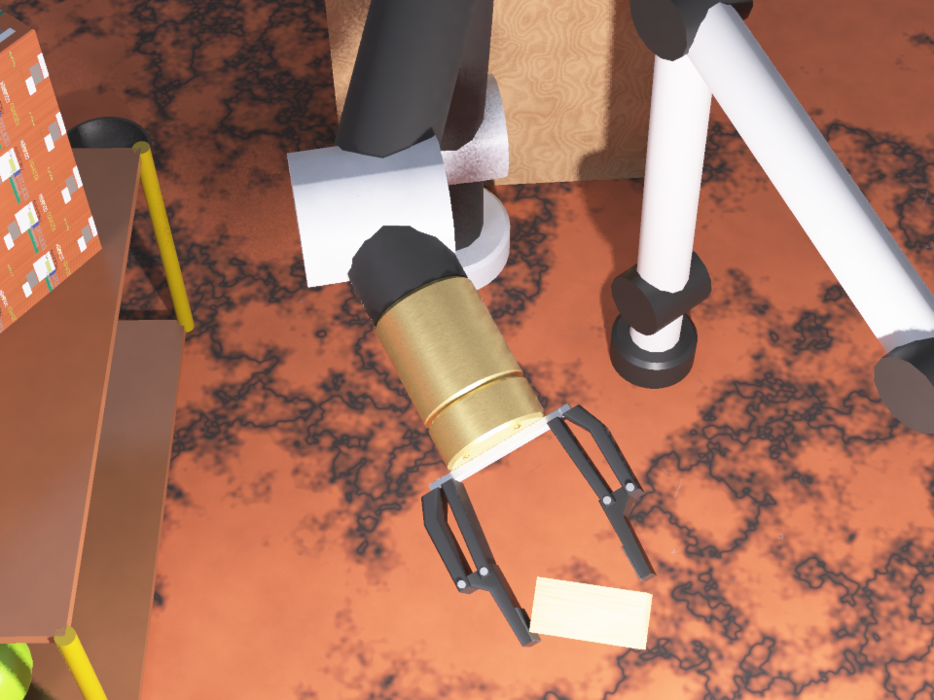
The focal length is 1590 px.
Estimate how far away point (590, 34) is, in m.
1.294
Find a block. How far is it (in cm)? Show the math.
Location: (591, 612)
Opposite edges: (533, 604), (648, 621)
Span in the image = sqrt((648 - 533)**2 + (621 - 604)**2) = 116 px
True span ~ 6.6 cm
Depth = focal length * true span / span in the image = 1590 * 6.6 / 116 = 90.5 cm
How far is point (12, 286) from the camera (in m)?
1.052
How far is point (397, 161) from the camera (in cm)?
95.0
